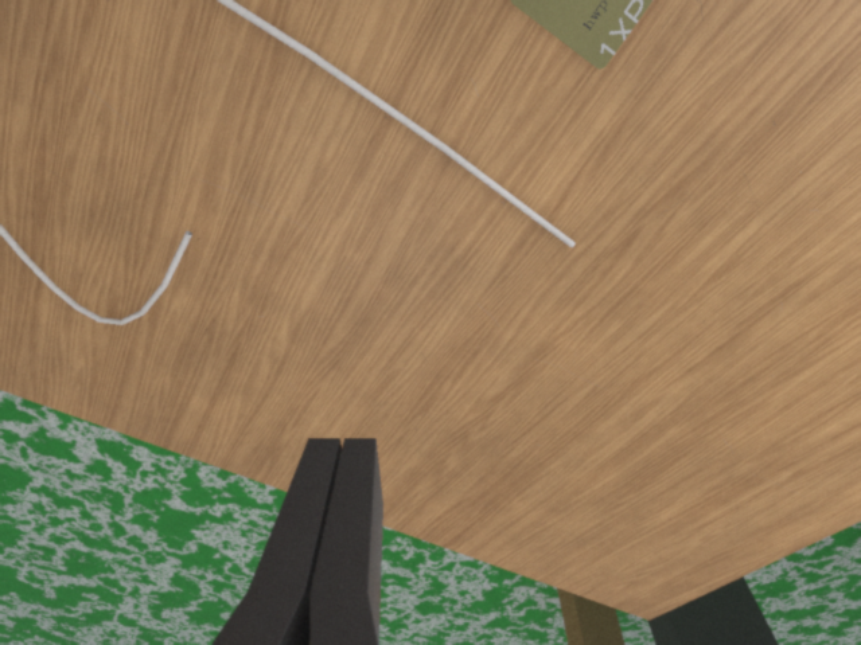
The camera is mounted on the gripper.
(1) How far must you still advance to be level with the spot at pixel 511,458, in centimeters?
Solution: 18.8cm from the fingertips.
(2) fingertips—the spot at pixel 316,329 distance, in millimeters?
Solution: 217mm away.
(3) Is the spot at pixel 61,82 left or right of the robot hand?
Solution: That's left.
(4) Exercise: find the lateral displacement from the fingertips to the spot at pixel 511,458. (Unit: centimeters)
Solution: Should be 8.2cm to the right.
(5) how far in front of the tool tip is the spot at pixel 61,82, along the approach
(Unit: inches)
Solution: The spot at pixel 61,82: 7.2in.
